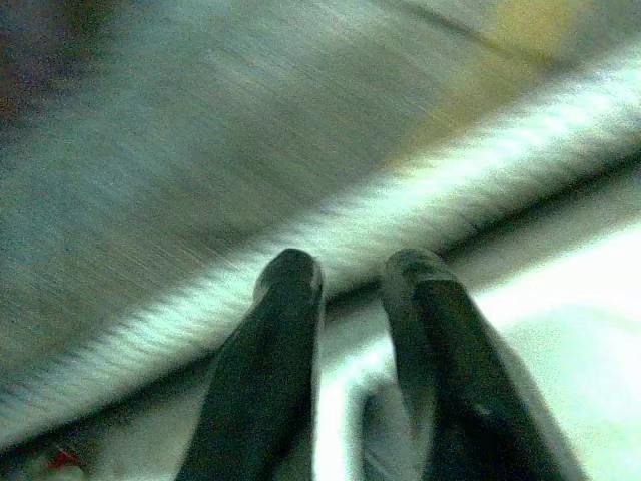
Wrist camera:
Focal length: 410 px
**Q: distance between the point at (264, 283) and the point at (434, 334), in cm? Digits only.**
3.4

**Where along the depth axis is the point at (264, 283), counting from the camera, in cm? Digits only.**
8.2

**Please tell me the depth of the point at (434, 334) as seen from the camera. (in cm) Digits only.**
6.5

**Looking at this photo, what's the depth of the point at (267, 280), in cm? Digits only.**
8.1

